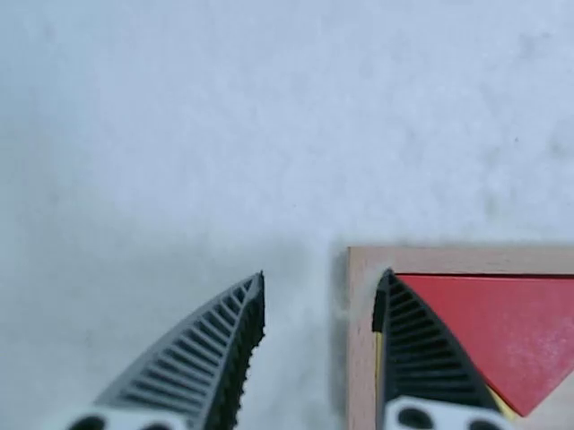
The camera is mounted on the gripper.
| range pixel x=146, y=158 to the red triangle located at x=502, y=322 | 144 millimeters. |
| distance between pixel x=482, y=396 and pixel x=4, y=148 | 183 millimeters. |
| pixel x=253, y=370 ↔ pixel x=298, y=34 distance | 132 millimeters. |
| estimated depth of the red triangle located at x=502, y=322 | 141 millimeters. |
